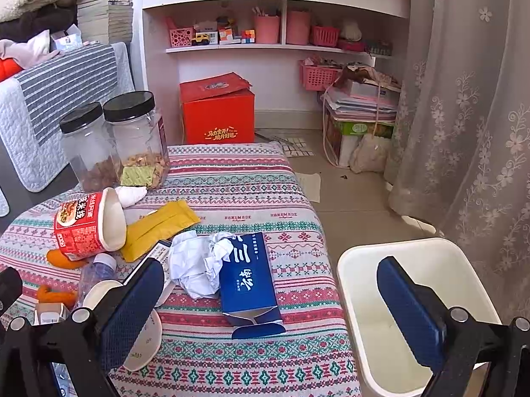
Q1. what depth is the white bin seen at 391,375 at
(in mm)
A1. 291

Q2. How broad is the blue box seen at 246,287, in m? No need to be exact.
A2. 0.06

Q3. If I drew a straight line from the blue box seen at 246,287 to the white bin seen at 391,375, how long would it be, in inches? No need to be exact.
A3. 11

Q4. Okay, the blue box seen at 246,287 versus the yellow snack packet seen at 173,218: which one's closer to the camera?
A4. blue box

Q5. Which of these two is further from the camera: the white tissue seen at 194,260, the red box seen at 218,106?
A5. red box

